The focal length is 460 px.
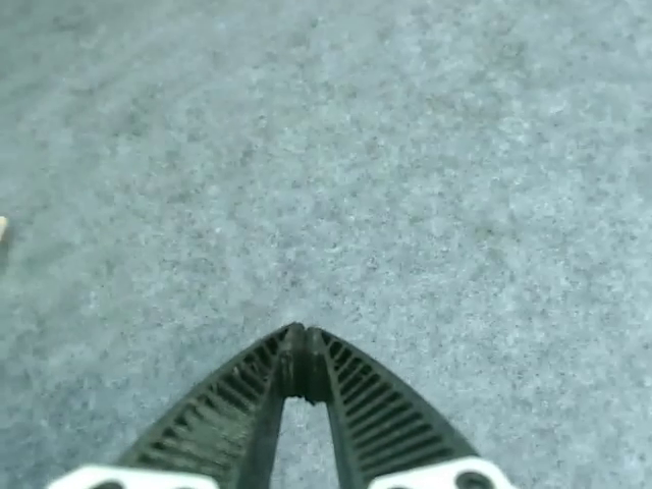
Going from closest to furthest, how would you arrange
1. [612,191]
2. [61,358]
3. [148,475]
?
[148,475], [61,358], [612,191]

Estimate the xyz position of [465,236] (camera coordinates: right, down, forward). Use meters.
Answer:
(0.047, -0.003, 0.168)

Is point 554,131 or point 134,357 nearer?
point 134,357

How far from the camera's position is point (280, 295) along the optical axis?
159mm

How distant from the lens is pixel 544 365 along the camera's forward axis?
157 millimetres

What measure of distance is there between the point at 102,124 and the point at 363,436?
15.3cm

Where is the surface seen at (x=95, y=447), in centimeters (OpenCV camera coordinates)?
(-7.5, 6.3, 14.3)

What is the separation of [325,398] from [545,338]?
0.295 feet

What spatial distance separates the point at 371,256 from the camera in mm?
165

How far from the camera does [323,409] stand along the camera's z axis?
0.149 metres

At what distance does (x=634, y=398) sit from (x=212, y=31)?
0.684 feet

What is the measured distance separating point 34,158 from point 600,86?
0.731ft

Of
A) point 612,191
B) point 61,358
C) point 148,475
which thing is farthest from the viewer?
point 612,191

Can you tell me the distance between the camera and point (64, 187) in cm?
16.8

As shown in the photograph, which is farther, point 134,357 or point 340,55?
point 340,55

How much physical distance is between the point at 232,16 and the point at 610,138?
0.526 feet

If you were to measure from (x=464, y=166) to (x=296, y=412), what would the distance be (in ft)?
0.354

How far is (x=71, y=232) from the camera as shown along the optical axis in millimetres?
163

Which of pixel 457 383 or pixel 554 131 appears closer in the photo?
pixel 457 383

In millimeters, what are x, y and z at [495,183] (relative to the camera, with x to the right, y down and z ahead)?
(60, -23, 175)

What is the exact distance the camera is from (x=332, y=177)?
17.3 cm

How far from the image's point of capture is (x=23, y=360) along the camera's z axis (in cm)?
15.0

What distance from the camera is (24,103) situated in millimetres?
177
